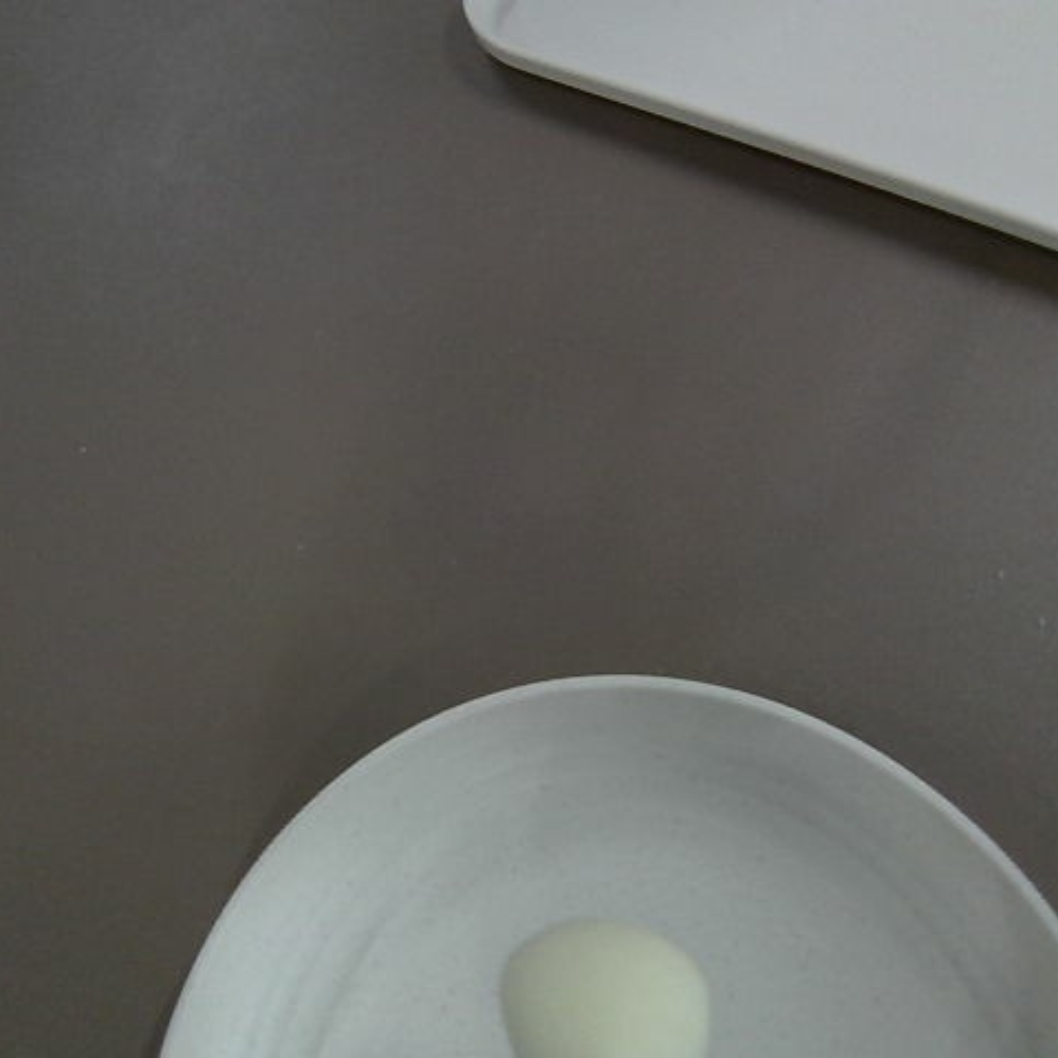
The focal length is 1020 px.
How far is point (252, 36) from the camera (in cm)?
34.7
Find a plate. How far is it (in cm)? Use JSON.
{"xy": [840, 858], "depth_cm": 21.9}
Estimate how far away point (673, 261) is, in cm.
29.2
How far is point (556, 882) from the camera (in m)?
0.227
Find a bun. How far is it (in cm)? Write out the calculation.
Location: (602, 999)
Opposite edges: (501, 989), (706, 989)
Size in the image = 706 - 501 = 205 px
Real size: about 4.4 cm
Depth = focal length * real size / size in the image = 1020 * 4.4 / 205 = 21.9 cm
